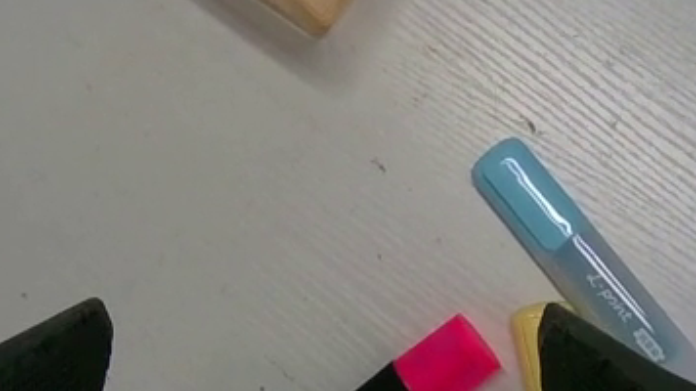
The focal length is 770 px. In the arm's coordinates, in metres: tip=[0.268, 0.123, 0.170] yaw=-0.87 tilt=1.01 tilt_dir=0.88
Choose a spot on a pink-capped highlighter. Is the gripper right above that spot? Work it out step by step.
Pink-capped highlighter: pixel (452, 360)
Spot straight below the gripper: (442, 317)
Offset right in the picture ≈ 0.004 m
Offset up in the picture ≈ -0.015 m
Picture right, in the arm's axes = (cos(yaw), sin(yaw)) = (cos(-0.87), sin(-0.87)) = (0.645, -0.764)
Picture up, in the arm's axes = (-sin(yaw), cos(yaw)) = (0.764, 0.645)
Move = offset right × picture right + offset up × picture up = 0.004 × (0.645, -0.764) + (-0.015) × (0.764, 0.645) = (-0.009, -0.013) m
New position = tip + move = (0.268, 0.123) + (-0.009, -0.013) = (0.259, 0.110) m
Distance to move = √((-0.009)² + (-0.013)²) = 0.016 m
Lined up (within 0.02 m)? 0.016 < 0.02, so yes
